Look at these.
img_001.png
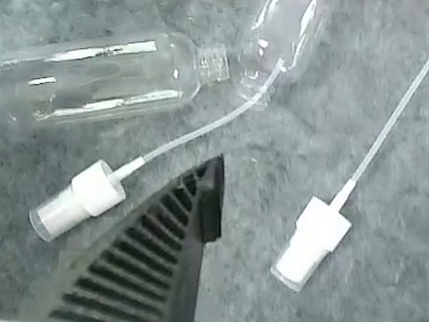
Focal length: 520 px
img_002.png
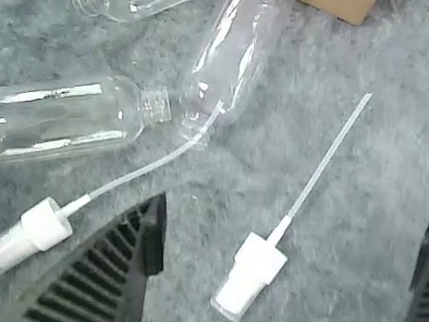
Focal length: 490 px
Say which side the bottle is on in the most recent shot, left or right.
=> Left.
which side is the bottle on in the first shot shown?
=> Left.
